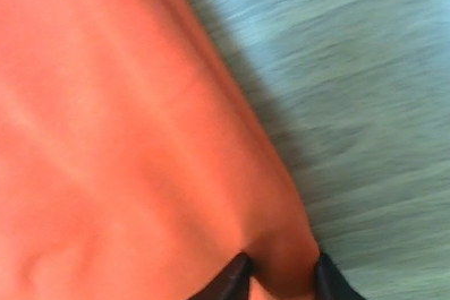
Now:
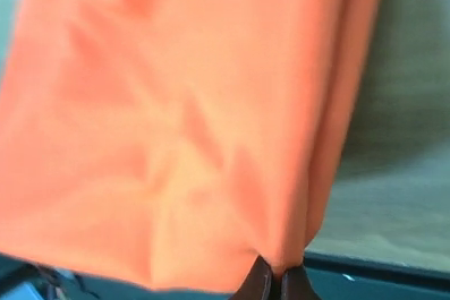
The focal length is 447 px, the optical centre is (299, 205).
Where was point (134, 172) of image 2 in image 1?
out of view
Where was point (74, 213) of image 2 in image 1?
out of view
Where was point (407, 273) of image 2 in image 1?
out of view
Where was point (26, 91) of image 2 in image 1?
out of view
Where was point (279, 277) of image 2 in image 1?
on the gripper
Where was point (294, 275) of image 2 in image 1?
on the gripper
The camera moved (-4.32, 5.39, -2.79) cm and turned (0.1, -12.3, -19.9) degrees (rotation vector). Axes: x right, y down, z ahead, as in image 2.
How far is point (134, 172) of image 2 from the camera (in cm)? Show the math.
Same point in image 1: out of view, so can't triangulate
Depth ≈ 20.7 cm
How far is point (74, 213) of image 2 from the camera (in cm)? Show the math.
Same point in image 1: out of view, so can't triangulate
Depth ≈ 21.2 cm
